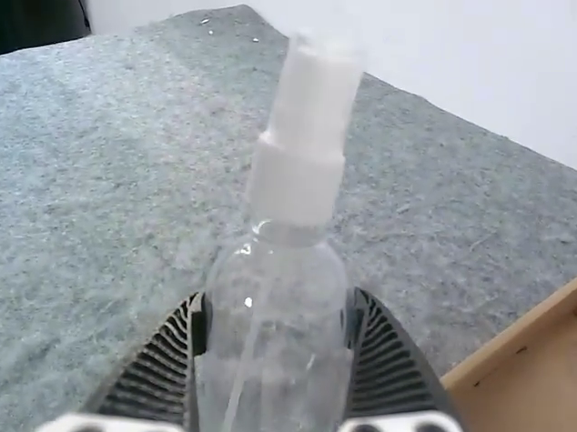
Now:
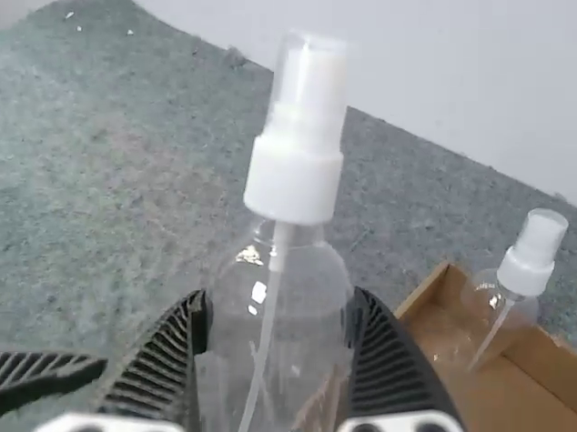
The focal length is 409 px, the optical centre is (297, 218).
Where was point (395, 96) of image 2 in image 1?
[525, 111]
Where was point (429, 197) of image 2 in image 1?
[563, 214]
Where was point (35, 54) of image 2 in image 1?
[170, 45]
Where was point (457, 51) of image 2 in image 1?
out of view
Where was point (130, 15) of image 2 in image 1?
[257, 28]
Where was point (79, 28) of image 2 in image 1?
[211, 32]
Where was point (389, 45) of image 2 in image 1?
[528, 54]
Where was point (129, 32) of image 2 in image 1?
[255, 39]
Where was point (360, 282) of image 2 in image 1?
[482, 282]
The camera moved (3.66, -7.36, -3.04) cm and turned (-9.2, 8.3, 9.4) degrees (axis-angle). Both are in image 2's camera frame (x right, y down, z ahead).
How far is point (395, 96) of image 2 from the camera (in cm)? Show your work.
Match in image 1: (525, 111)
Lens distortion: small
Without the rotation = (525, 111) rotated by (9.2, -8.3, -9.4) degrees = (439, 15)
Parallax in y = 15 - 96 = -81 px
Pixels from centre = 15 - 218 = -203 px
Depth = (focal length · move down - pixels from centre · move ahead) / parallax = (409 · (-7.36) - (-203) · (-3.04)) / (-81) = (-3010.24 - 617.12) / (-81) = -3627.36 / (-81) = 44.8 cm
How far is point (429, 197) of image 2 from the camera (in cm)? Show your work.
Match in image 1: (563, 214)
Lens distortion: small
Without the rotation = (563, 214) rotated by (9.2, -8.3, -9.4) degrees = (481, 114)
Parallax in y = 114 - 197 = -83 px
Pixels from centre = 114 - 218 = -104 px
Depth = (focal length · move down - pixels from centre · move ahead) / parallax = (409 · (-7.36) - (-104) · (-3.04)) / (-83) = (-3010.24 - 316.16) / (-83) = -3326.4 / (-83) = 40.1 cm
